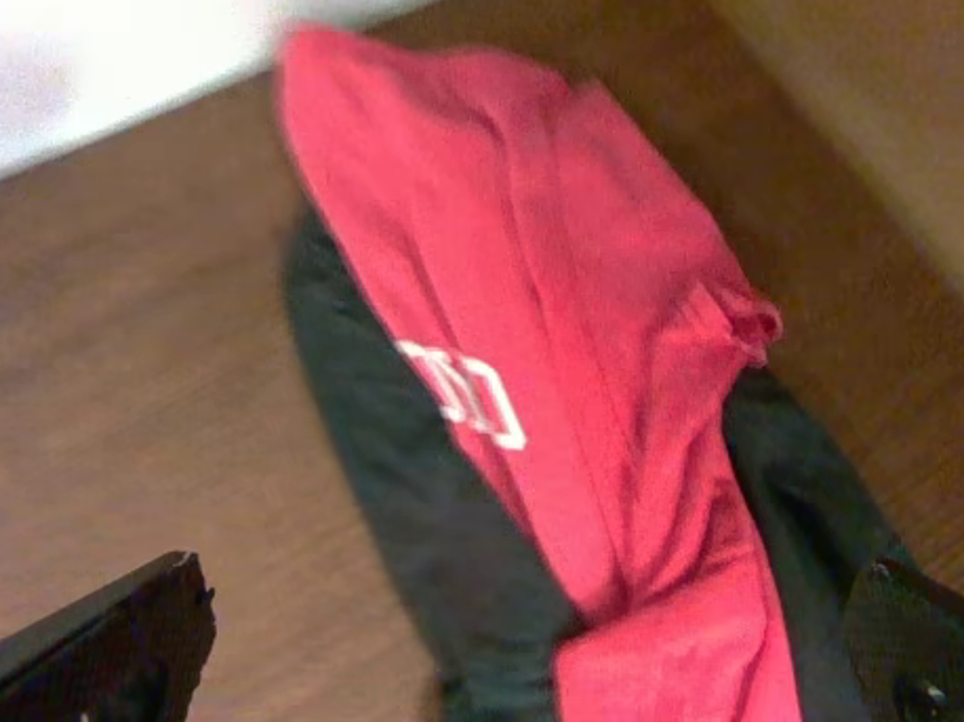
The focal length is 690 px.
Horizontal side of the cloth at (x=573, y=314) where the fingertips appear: left
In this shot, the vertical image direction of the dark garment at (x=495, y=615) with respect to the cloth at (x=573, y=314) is down.
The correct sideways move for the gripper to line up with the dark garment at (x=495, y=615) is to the left.
